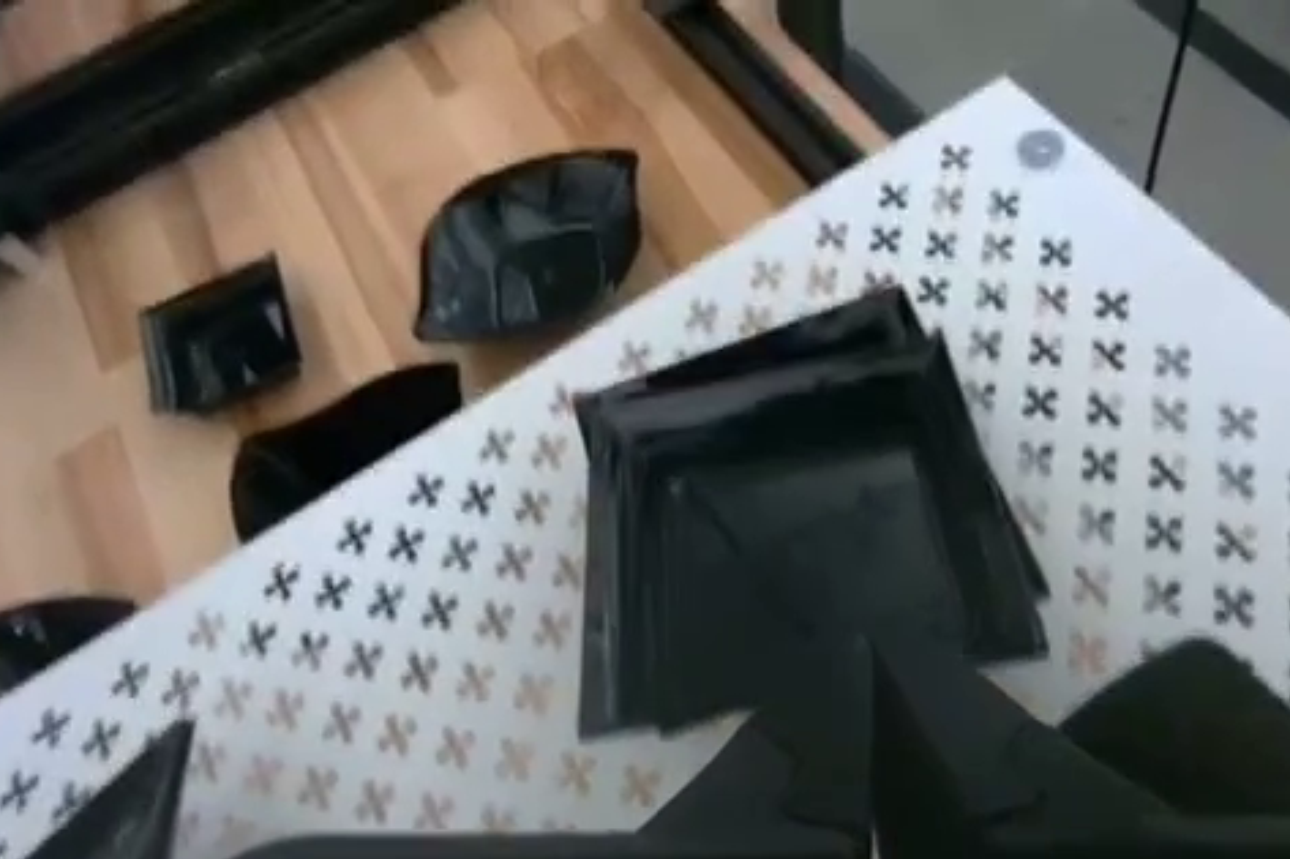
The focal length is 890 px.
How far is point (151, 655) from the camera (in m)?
0.168
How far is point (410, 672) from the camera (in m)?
0.159
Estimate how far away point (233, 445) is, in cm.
35.2
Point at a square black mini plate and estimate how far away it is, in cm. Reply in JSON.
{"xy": [222, 336], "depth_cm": 35.8}
